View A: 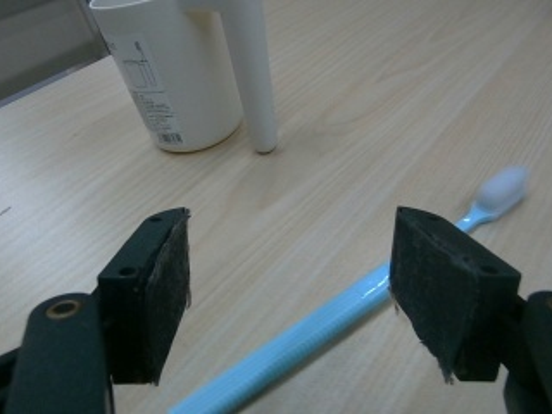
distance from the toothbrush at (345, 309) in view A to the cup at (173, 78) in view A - 161 millimetres.
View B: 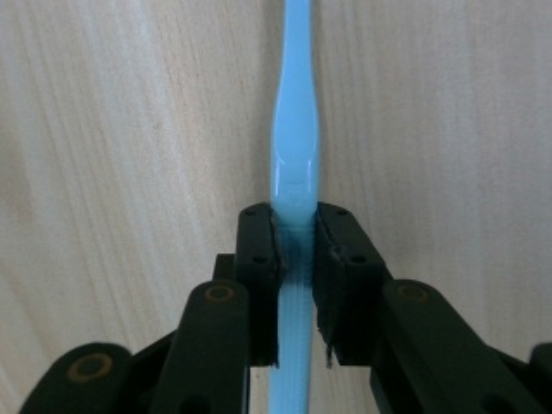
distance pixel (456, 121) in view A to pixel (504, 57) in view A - 106 millimetres.
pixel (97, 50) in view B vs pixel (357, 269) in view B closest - Pixel (357, 269) in view B.
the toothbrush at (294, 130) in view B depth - 85 millimetres.
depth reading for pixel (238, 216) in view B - 102 millimetres.
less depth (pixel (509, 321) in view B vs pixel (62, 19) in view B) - Pixel (62, 19) in view B.
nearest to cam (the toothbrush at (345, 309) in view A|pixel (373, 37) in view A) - The toothbrush at (345, 309) in view A.
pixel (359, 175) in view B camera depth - 109 millimetres.
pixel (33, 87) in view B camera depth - 102 millimetres.
